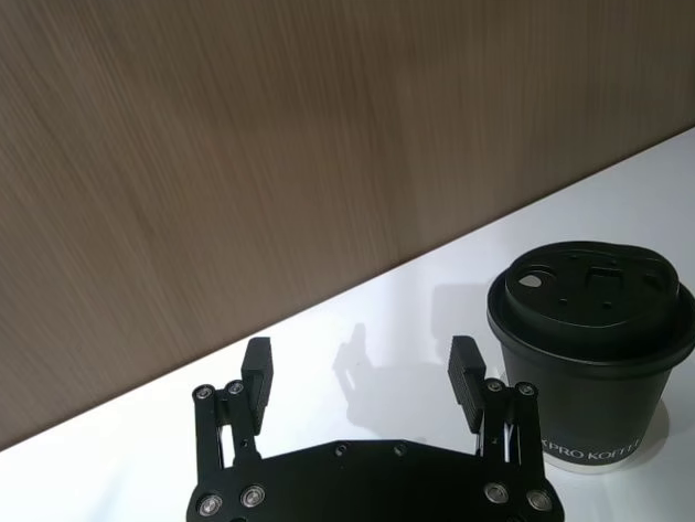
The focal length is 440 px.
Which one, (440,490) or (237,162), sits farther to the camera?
(237,162)

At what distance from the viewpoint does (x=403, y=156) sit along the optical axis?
409mm

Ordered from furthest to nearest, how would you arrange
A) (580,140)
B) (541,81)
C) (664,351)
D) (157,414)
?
(580,140)
(541,81)
(157,414)
(664,351)

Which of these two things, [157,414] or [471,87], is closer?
[157,414]

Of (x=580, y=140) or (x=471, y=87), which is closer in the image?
(x=471, y=87)

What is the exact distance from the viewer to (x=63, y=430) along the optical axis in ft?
1.113

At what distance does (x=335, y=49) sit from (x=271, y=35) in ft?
0.173

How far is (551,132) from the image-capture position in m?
0.483

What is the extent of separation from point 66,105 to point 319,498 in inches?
11.52

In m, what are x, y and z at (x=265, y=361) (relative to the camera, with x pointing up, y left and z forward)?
(-0.038, 0.031, 0.165)

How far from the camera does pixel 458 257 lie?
436 millimetres

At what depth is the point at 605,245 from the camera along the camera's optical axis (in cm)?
22.2

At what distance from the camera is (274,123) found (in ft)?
1.126

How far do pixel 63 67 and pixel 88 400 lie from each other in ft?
0.846

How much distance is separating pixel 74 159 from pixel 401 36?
0.883 feet

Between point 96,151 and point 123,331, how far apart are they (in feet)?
0.474

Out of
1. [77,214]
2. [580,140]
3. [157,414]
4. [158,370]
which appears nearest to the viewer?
[77,214]

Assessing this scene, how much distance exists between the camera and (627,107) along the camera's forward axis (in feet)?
1.718

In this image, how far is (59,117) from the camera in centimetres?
27.8

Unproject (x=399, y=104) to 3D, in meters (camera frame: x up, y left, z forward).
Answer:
(0.140, -0.047, 0.386)

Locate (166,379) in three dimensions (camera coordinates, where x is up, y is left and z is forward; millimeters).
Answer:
(-101, 156, 370)

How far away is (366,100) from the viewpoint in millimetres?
371

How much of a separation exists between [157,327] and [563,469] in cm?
31.1
